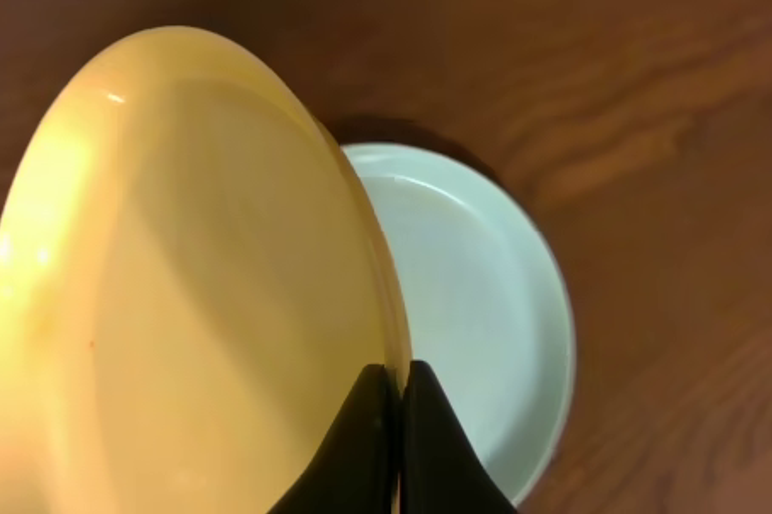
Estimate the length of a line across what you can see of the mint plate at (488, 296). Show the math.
Actual size ~ 16.1 cm
Edge pixels: (432, 152), (543, 472)
Size in the image = sqrt((543 - 432)**2 + (472 - 152)**2) = 339 px
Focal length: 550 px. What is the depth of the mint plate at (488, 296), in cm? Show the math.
Distance = focal length * actual size / size in the image = 550 * 16.1 / 339 = 26.1 cm
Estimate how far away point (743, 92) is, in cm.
34.3
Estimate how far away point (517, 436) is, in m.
0.269
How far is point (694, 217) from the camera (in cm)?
32.2
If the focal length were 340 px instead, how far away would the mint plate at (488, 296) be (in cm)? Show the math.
Distance = focal length * actual size / size in the image = 340 * 16.1 / 339 = 16.1 cm
